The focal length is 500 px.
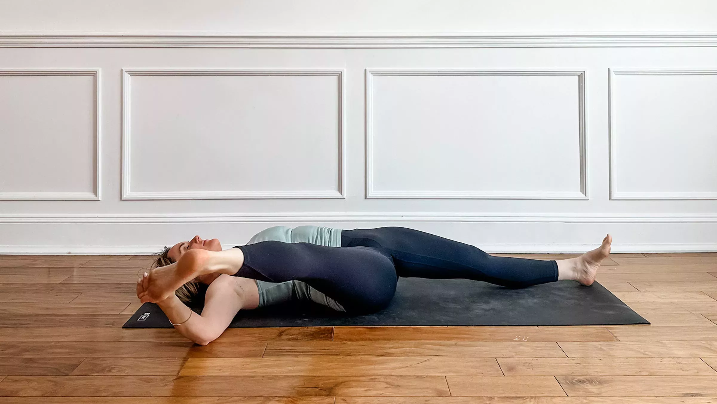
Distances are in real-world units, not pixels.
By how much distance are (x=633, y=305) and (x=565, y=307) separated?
257 millimetres

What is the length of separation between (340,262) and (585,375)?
2.16 ft

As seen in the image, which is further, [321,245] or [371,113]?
[371,113]

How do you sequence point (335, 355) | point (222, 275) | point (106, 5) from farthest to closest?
point (106, 5) > point (222, 275) > point (335, 355)

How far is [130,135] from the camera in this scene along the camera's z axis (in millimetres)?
2555

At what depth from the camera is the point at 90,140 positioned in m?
2.55

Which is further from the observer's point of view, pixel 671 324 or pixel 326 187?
pixel 326 187

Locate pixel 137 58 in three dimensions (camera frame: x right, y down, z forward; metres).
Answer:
(-1.12, -0.73, 2.54)

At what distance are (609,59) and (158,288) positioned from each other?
241 cm

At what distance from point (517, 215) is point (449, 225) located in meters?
0.35

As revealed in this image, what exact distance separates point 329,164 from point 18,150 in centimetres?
158

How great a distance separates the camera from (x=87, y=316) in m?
1.61

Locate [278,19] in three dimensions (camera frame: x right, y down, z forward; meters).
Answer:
(-0.41, -0.93, 2.55)

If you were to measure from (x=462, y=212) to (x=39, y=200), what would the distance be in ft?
7.11

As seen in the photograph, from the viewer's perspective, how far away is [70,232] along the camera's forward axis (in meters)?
2.56

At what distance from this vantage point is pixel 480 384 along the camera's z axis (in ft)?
3.73

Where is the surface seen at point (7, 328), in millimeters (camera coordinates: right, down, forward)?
(-1057, 381, 1503)

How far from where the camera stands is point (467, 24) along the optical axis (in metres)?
2.55

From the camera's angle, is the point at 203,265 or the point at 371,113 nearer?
the point at 203,265

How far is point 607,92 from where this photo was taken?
100 inches

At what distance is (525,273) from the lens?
1781 mm

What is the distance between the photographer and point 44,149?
2.54 m

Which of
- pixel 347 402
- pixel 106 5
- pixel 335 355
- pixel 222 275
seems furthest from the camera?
pixel 106 5
